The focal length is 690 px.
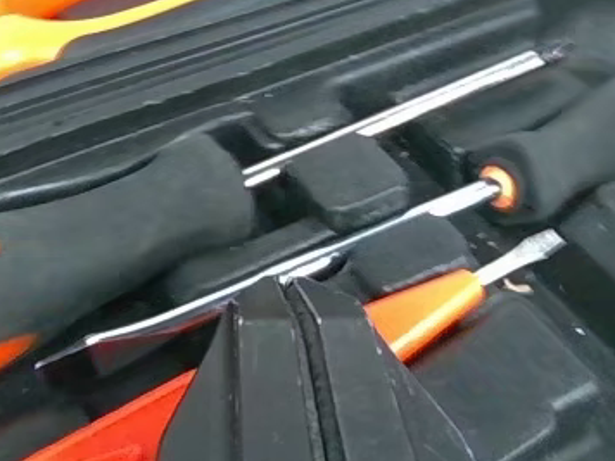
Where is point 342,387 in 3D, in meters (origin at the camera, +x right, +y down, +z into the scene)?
(0.003, 0.015, 0.068)

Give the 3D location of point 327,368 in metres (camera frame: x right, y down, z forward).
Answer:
(0.002, 0.014, 0.070)

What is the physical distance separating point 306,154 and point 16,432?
0.248ft

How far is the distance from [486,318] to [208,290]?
0.048m

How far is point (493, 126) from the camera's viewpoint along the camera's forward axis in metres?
0.167

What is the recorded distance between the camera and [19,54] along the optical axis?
142mm

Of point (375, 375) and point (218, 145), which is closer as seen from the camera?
point (375, 375)

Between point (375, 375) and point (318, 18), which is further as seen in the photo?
point (318, 18)

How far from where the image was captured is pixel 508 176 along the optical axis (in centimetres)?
14.8

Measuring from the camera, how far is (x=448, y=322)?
0.117m

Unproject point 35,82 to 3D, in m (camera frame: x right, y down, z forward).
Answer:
(-0.054, -0.030, 0.133)

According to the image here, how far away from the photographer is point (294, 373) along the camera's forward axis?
2.70 inches

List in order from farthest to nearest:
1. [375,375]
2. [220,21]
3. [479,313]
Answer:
1. [220,21]
2. [479,313]
3. [375,375]

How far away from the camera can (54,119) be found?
128 millimetres

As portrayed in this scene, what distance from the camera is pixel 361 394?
0.067 m

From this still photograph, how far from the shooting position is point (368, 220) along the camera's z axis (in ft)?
0.437

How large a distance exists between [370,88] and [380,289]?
0.194 ft

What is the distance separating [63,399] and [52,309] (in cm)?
1.7

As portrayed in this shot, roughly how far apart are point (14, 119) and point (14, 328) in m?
0.045

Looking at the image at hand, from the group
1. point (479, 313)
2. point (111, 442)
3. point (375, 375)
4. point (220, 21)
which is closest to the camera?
point (375, 375)

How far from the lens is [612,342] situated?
14.0cm

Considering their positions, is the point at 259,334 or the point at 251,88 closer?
the point at 259,334
